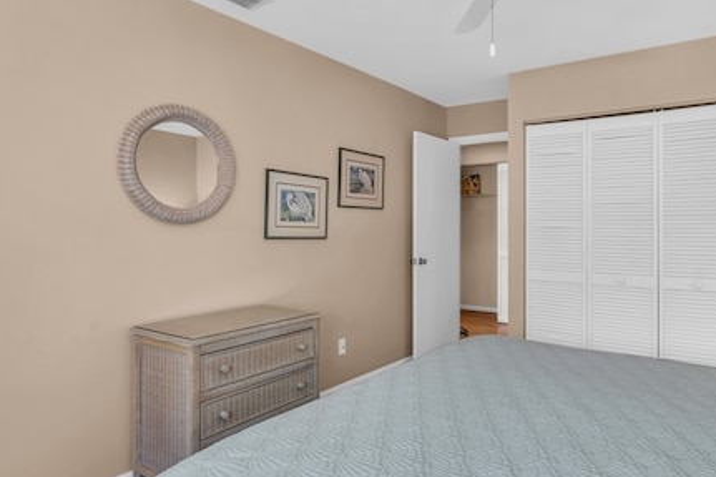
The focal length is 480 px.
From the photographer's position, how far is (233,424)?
93.8 inches

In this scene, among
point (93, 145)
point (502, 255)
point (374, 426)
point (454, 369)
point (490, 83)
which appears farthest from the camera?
point (502, 255)

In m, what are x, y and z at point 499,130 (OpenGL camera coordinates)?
(1.35, 1.03, -4.35)

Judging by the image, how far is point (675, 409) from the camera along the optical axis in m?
1.49

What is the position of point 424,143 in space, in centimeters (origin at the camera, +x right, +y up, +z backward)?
(60, 84, -413)

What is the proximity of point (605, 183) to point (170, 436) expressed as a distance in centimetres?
305

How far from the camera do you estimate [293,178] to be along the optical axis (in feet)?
10.7

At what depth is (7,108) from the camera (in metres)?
2.13

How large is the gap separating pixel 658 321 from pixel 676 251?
1.62 ft

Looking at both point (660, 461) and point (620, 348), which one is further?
point (620, 348)

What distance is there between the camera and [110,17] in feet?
7.88

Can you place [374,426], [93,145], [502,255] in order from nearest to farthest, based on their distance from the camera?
1. [374,426]
2. [93,145]
3. [502,255]

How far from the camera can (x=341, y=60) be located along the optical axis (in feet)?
11.6

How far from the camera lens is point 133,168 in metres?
2.47

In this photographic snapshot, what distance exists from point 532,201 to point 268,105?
205 cm

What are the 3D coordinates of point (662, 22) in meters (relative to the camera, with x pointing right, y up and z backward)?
(1.83, 1.30, -2.60)

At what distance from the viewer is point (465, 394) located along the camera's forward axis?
1708mm

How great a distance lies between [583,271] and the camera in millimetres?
3337

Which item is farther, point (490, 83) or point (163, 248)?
point (490, 83)

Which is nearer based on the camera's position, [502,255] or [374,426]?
[374,426]

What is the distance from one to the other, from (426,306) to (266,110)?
216 cm

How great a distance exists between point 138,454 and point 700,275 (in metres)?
3.38

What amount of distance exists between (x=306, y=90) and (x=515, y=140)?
1650 mm
